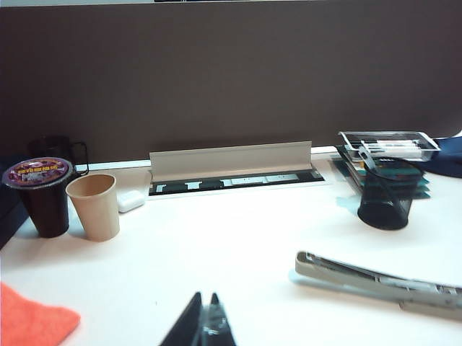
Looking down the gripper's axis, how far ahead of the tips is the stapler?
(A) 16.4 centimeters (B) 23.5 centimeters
(B)
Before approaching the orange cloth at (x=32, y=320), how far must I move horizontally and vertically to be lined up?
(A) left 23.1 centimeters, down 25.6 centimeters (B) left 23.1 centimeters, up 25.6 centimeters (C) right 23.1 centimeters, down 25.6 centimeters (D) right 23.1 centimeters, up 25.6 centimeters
(A)
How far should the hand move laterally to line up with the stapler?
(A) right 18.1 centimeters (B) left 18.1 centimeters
(A)
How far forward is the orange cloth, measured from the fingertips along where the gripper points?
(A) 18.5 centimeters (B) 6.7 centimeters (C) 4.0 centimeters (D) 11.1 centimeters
(A)
